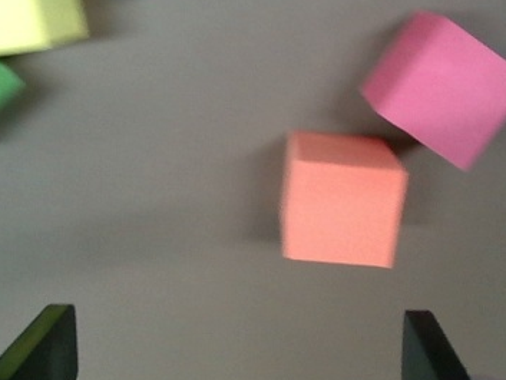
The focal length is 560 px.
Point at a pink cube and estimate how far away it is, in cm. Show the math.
Location: (437, 85)
Edge pixels: (411, 134), (479, 41)
Apparent size = √((479 − 411)² + (134 − 41)²) = 115 px
Actual size ≈ 5.9 cm
Distance from the camera = focal length × actual size ÷ apparent size = 560 × 5.9 ÷ 115 = 28.7 cm
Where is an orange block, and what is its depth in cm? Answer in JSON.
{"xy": [346, 182], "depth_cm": 30.2}
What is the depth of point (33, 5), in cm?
28.1
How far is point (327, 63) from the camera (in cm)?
34.8
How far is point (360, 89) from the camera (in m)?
0.351
